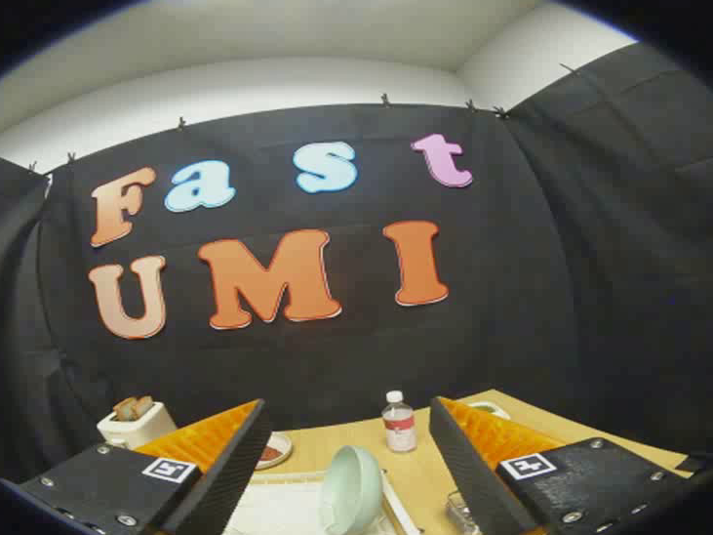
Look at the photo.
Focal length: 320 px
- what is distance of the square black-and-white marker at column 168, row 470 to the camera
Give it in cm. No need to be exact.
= 6
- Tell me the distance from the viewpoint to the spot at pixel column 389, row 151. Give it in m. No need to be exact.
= 0.87
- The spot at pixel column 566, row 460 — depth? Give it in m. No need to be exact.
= 0.06
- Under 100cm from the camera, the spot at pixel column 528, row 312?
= Yes
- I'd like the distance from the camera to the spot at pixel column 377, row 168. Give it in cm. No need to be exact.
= 86
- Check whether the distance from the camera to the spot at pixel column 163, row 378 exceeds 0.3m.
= Yes
